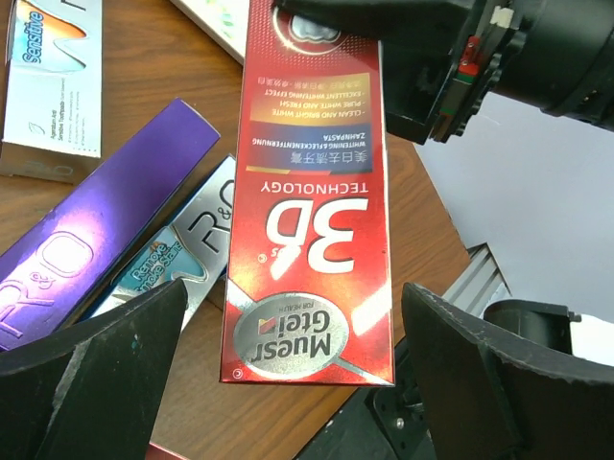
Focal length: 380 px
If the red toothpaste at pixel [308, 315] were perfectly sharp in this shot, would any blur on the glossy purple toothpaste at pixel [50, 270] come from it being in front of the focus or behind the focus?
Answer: Behind the focus
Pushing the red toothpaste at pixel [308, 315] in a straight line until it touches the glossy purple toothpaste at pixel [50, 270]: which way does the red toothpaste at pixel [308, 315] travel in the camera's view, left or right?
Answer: Left
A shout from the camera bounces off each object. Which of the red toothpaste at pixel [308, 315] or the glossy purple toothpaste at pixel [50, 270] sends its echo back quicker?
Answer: The red toothpaste
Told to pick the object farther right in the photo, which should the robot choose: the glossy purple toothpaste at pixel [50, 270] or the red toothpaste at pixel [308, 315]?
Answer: The red toothpaste
